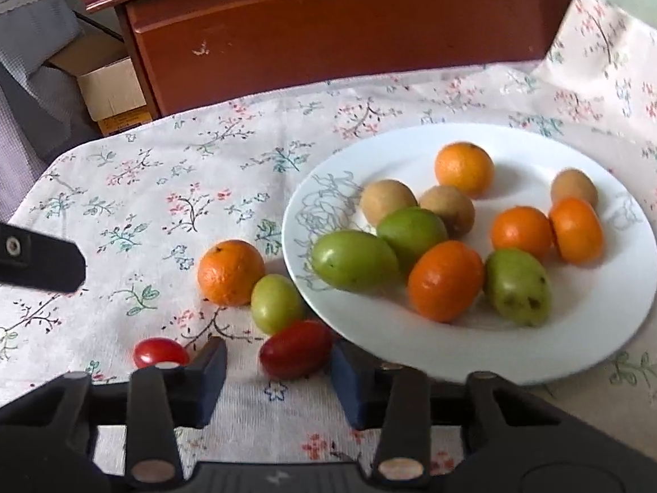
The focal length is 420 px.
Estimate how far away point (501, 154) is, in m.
0.245
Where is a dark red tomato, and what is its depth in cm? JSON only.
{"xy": [297, 349], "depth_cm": 16.1}
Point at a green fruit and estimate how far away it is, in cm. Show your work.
Pixel: (277, 304)
Opposite edges: (251, 315), (297, 290)
Apparent size = √((297 − 251)² + (315 − 290)²) = 52 px
Real size ≈ 2.3 cm
Depth = focal length × real size / apparent size = 420 × 2.3 / 52 = 18.6 cm
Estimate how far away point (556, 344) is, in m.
0.136
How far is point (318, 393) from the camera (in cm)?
15.9
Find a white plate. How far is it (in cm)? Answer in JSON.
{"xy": [452, 355], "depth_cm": 14.5}
